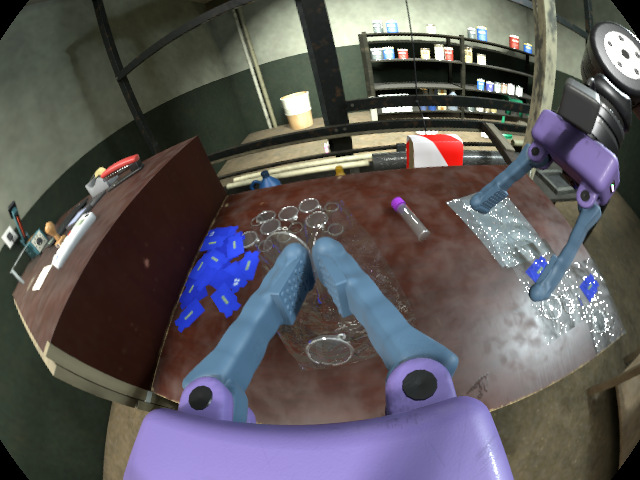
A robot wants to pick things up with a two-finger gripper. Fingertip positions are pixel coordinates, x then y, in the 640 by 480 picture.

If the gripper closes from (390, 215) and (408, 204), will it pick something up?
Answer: Yes

